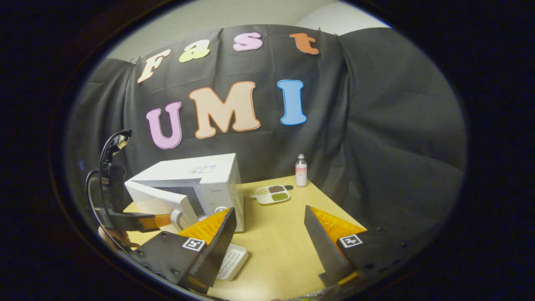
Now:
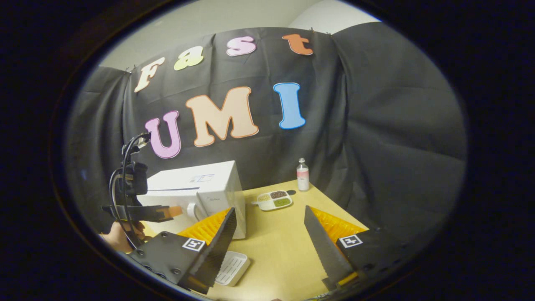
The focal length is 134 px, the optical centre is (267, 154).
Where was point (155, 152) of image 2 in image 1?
[154, 142]
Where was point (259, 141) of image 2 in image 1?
[260, 136]
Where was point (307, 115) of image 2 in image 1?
[309, 112]
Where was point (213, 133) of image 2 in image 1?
[215, 125]
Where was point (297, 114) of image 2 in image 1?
[299, 111]
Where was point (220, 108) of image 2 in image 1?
[223, 101]
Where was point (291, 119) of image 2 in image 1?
[293, 116]
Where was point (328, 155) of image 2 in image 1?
[326, 153]
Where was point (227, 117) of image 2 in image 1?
[230, 110]
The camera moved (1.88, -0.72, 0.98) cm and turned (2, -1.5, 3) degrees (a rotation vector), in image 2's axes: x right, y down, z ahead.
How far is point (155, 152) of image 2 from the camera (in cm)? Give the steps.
In image 1: (154, 142)
Lens distortion: too large to triangulate
Depth ≈ 63.0 cm
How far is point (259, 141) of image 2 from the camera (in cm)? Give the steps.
In image 1: (260, 136)
Lens distortion: small
With the camera's turn undone = (260, 136) rotated by (-2, 1.5, -3) degrees = (263, 141)
Shift in x = 263 - 259 = 4 px, too small to triangulate
Depth ≈ 73.9 cm
